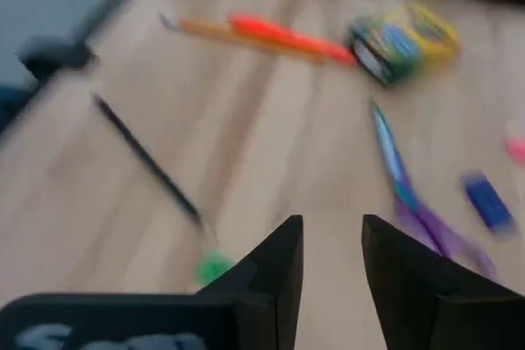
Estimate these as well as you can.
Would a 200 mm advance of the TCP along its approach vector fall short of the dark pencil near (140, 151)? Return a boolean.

false

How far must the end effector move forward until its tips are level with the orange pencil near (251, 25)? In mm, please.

278 mm

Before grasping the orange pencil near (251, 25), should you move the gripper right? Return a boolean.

false

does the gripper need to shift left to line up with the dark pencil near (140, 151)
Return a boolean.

true

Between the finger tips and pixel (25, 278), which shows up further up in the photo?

the finger tips

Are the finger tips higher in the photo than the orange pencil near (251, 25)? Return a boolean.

false

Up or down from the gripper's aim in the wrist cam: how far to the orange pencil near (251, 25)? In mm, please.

up: 82 mm

